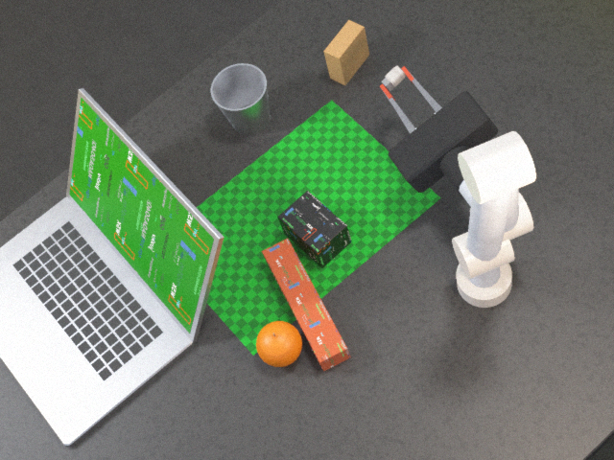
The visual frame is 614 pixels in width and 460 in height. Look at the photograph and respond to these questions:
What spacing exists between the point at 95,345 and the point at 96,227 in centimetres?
19.8

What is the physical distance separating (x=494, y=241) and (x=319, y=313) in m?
0.299

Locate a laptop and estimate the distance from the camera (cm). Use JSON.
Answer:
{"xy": [104, 281], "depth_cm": 159.1}

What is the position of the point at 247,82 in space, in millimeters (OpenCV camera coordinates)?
(-95, -237, 1670)

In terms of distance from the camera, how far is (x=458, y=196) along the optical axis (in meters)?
1.570

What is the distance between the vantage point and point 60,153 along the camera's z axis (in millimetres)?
2640

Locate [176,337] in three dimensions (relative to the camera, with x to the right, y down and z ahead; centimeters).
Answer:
(-19.3, 15.9, 152.6)

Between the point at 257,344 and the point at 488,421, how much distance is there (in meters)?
0.335

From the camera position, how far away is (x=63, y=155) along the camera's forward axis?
8.646 feet

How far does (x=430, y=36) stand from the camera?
1.716 meters

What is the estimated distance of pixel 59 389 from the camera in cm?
151.9

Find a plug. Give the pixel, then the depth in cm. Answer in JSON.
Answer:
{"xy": [393, 78], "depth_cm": 152.6}

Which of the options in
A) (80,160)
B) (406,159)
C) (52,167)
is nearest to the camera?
(406,159)

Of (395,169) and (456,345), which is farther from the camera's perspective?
(395,169)

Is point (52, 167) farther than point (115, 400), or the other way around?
point (52, 167)

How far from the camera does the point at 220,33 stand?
273.6cm

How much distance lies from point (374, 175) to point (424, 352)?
30.1 centimetres

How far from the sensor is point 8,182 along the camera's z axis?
2.626 metres

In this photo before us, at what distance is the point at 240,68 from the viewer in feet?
5.395
